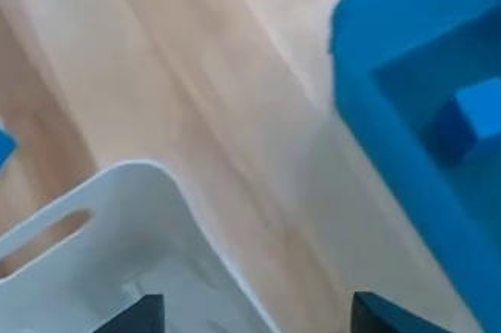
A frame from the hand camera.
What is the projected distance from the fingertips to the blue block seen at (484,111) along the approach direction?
17.2 centimetres
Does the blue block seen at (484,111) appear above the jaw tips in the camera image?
Yes
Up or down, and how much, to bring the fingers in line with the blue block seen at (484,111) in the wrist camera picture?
Up by 2.1 centimetres
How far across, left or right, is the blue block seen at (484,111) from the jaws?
Right by 13.2 centimetres
